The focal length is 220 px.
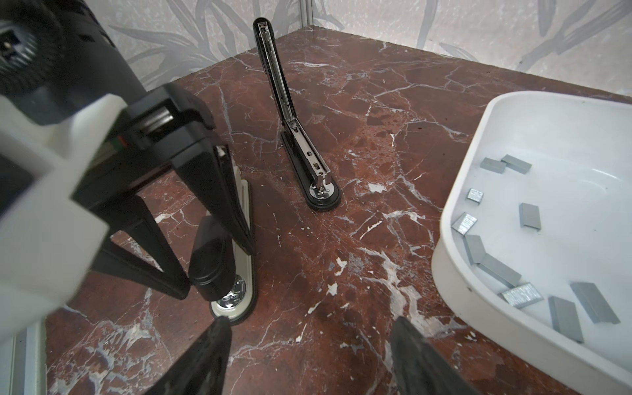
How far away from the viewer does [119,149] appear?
0.105 m

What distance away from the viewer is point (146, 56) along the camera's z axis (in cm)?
53.4

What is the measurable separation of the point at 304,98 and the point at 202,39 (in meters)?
0.389

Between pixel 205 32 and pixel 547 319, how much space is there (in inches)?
30.94

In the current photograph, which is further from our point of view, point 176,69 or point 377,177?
point 176,69

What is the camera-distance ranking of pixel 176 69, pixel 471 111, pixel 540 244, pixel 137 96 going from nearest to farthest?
pixel 137 96, pixel 540 244, pixel 471 111, pixel 176 69

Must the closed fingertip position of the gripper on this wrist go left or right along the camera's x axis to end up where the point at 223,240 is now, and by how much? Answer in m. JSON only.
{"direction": "left", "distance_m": 0.064}

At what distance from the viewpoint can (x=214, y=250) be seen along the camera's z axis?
167 millimetres

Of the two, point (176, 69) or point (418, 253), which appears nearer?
point (418, 253)

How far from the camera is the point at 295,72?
48.7 cm

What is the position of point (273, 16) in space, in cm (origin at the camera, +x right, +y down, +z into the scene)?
(-10.2, -51.5, 67.0)

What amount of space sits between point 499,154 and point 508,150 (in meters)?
0.012

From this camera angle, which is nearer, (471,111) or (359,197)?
(359,197)

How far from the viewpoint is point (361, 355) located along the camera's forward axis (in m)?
0.167

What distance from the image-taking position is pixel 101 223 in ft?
0.230

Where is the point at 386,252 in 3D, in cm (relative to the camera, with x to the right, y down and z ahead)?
(7.5, 4.9, 21.4)

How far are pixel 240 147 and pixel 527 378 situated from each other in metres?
0.367

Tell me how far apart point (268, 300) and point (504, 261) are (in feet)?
0.691

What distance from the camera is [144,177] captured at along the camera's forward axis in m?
0.113

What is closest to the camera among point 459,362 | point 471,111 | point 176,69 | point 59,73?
point 59,73

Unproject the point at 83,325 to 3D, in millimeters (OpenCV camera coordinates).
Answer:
(-205, 108, 203)

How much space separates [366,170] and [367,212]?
0.063 metres

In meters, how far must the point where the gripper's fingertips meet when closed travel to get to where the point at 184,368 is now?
0.046

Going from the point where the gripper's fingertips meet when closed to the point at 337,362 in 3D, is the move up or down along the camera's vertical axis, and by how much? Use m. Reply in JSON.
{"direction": "down", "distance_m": 0.064}

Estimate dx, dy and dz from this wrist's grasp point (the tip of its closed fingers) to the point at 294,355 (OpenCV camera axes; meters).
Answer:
(-0.009, 0.062, 0.078)

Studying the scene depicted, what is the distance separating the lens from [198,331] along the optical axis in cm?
19.0

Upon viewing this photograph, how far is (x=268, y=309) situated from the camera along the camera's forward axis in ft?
0.639
